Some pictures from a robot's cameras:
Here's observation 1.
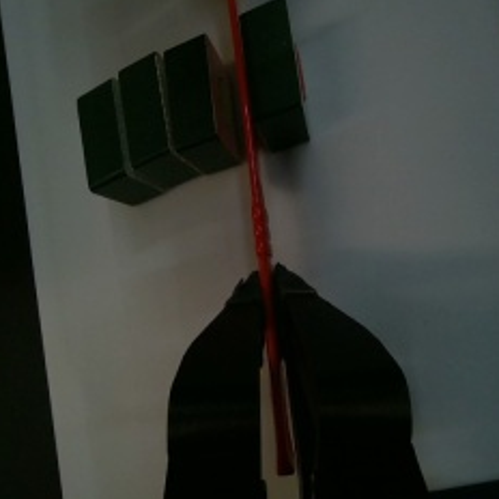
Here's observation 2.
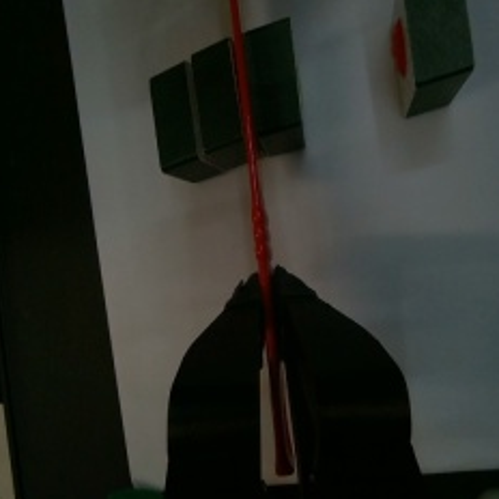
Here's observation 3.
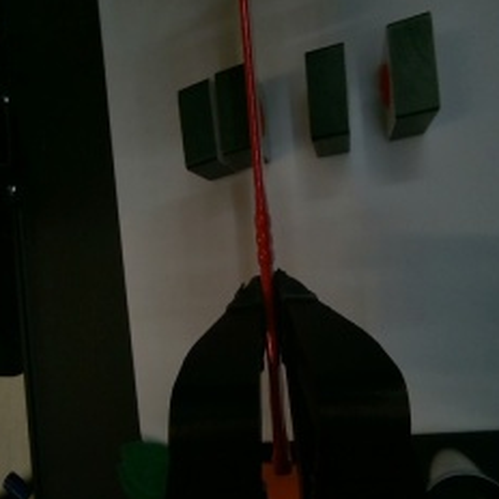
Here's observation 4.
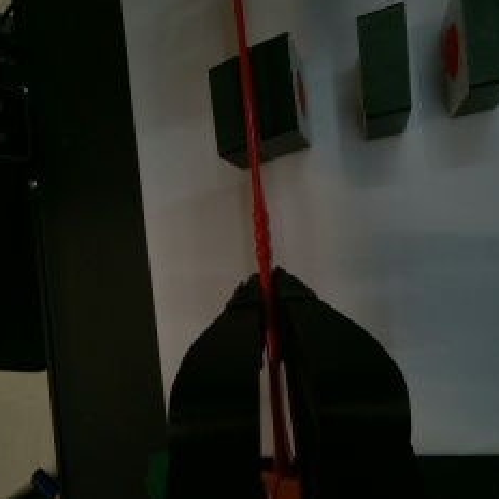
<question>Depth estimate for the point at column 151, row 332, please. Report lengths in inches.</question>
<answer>Approximately 9.4 inches</answer>
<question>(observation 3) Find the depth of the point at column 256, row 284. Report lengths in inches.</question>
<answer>Approximately 4.9 inches</answer>
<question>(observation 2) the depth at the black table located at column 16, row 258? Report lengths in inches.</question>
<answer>Approximately 9.3 inches</answer>
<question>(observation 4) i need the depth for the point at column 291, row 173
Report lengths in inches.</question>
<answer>Approximately 8.0 inches</answer>
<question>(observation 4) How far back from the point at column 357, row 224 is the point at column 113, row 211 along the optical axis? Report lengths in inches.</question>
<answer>Approximately 2.3 inches</answer>
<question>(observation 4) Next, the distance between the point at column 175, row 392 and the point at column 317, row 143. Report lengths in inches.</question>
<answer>Approximately 6.0 inches</answer>
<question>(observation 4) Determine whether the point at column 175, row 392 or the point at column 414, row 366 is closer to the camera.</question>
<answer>The point at column 175, row 392</answer>
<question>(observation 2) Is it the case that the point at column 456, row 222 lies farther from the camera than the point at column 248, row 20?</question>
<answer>No</answer>
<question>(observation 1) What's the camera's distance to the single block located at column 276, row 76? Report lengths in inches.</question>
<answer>Approximately 5.4 inches</answer>
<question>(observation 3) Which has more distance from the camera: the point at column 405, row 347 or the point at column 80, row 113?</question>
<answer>The point at column 80, row 113</answer>
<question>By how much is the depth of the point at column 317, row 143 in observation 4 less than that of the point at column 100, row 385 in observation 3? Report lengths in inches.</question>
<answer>3.1 inches</answer>
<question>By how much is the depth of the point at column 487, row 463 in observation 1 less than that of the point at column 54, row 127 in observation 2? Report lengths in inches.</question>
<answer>3.0 inches</answer>
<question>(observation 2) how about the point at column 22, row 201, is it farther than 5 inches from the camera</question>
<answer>Yes</answer>
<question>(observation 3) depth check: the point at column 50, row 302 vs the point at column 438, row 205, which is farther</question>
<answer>The point at column 50, row 302</answer>
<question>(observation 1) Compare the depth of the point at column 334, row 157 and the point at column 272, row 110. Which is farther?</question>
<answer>The point at column 334, row 157</answer>
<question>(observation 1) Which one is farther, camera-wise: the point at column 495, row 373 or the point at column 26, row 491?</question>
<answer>The point at column 26, row 491</answer>
